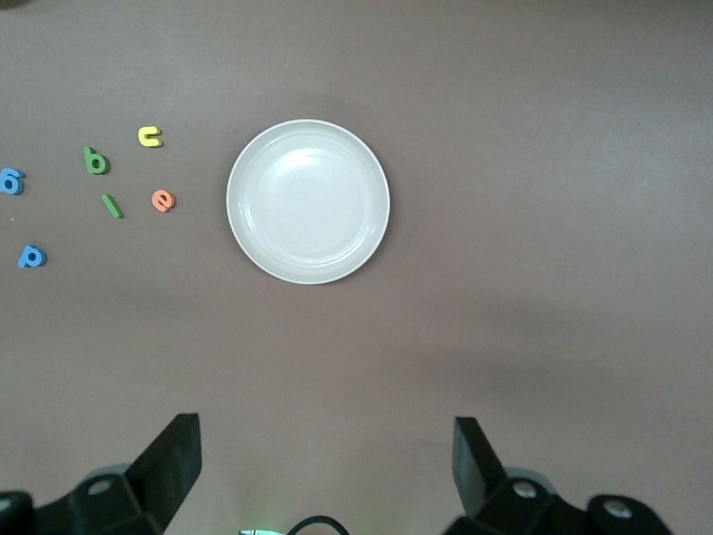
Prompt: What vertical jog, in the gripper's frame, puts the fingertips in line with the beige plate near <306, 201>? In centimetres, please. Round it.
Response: 10 up

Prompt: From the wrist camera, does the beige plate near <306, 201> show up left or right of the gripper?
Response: left

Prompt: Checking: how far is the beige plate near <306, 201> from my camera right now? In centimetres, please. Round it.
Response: 54

